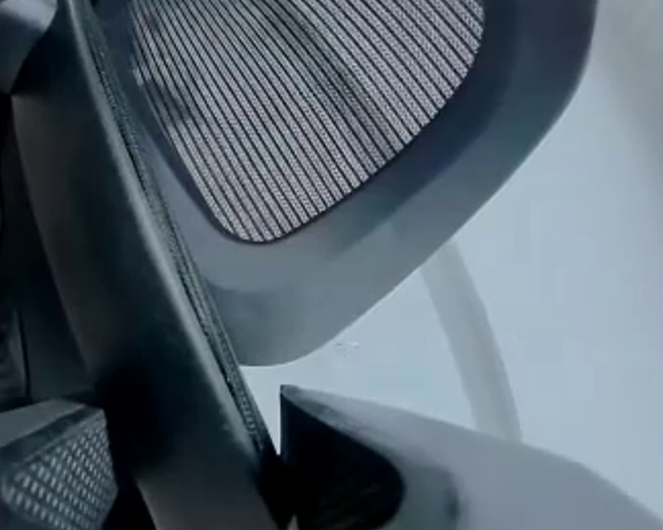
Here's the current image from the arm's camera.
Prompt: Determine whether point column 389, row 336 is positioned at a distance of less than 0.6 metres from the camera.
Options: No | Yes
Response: No

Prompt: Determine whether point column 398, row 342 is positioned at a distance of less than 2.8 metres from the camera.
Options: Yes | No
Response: Yes

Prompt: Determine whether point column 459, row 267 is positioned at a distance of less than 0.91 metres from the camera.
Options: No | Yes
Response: No

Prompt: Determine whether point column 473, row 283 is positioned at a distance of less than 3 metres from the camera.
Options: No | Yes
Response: Yes

